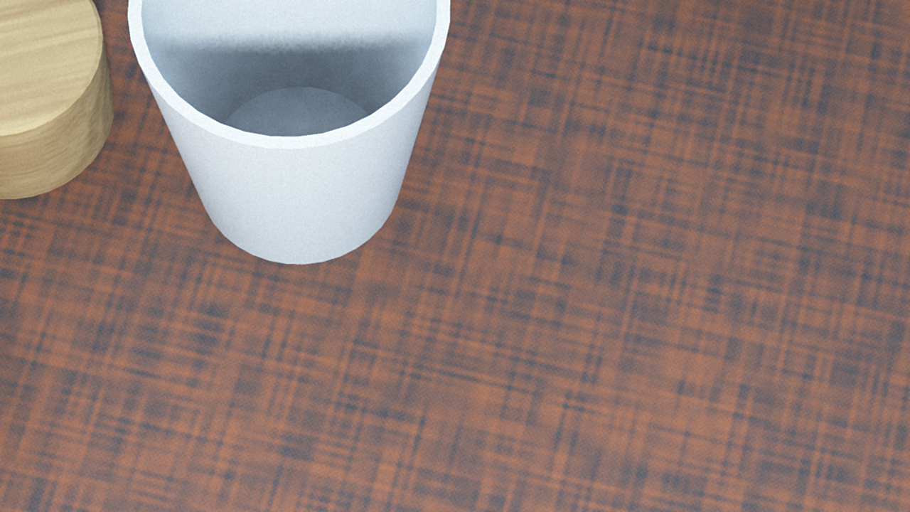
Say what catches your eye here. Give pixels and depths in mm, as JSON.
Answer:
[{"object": "cup", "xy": [293, 95], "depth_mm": 755}]

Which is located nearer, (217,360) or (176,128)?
(176,128)

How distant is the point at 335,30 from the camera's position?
2.411ft

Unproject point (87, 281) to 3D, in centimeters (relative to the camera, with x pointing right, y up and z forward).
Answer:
(-9.2, -0.6, 73.5)

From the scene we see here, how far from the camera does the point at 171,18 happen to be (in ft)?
2.300

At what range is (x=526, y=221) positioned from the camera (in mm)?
745

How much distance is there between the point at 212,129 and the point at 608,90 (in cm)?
13.8

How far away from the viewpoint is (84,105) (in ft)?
2.380

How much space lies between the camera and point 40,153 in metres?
0.727

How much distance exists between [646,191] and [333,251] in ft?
0.269

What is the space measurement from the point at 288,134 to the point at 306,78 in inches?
0.60

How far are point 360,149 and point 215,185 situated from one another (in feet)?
0.151

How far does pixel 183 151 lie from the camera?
69.8 cm

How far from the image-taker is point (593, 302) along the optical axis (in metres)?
0.735

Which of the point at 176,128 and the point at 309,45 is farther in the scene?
the point at 309,45

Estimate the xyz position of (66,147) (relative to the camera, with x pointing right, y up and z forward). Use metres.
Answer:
(-0.097, 0.027, 0.732)

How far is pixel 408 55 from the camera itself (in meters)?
0.714
